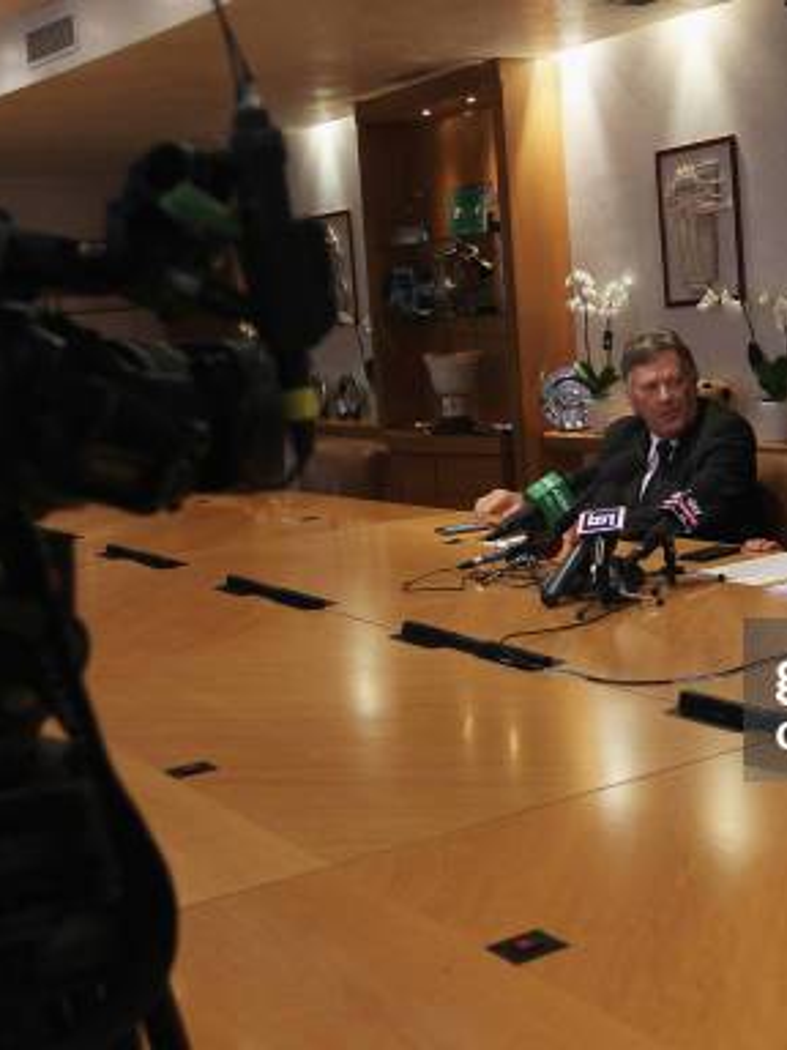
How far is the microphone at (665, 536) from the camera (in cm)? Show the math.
Edge pixels: (689, 494), (661, 581)
Actual size across the line of sight ≈ 17.6 cm
Size in the image = √((689 - 661)² + (581 - 494)²) = 91 px
Focal length ≈ 1540 px
Distance = focal length · actual size / size in the image = 1540 · 17.6 / 91 = 297.8 cm
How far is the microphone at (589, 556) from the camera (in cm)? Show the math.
Edge pixels: (607, 507), (558, 604)
Actual size across the line of sight ≈ 19.6 cm
Size in the image = √((607 - 558)² + (604 - 507)²) = 109 px
Distance = focal length · actual size / size in the image = 1540 · 19.6 / 109 = 276.9 cm
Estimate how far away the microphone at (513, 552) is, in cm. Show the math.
Edge pixels: (456, 564), (558, 545)
Actual size across the line of sight ≈ 21.4 cm
Size in the image = √((558 - 456)² + (564 - 545)²) = 104 px
Distance = focal length · actual size / size in the image = 1540 · 21.4 / 104 = 316.9 cm
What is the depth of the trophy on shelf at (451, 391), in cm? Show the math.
Edge pixels: (452, 350), (452, 432)
Actual size across the line of sight ≈ 36.5 cm
Size in the image = 432 - 350 = 82 px
Distance = focal length · actual size / size in the image = 1540 · 36.5 / 82 = 685.5 cm
